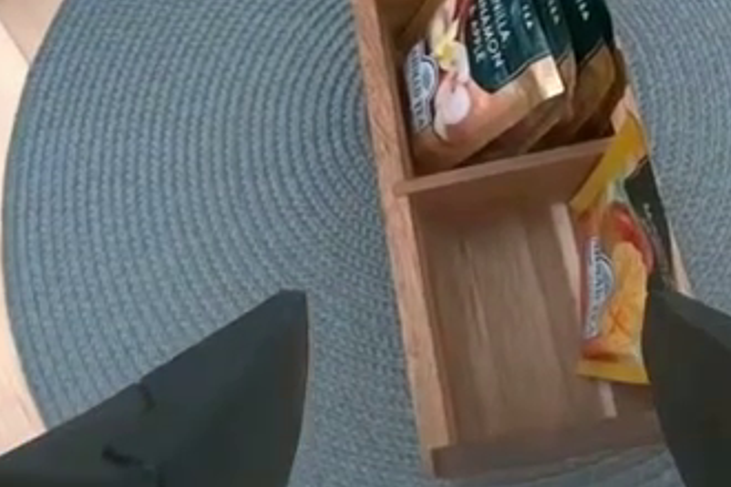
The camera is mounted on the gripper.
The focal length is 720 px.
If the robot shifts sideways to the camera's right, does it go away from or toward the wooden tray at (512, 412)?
toward
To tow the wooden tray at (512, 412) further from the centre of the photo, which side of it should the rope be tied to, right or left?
right
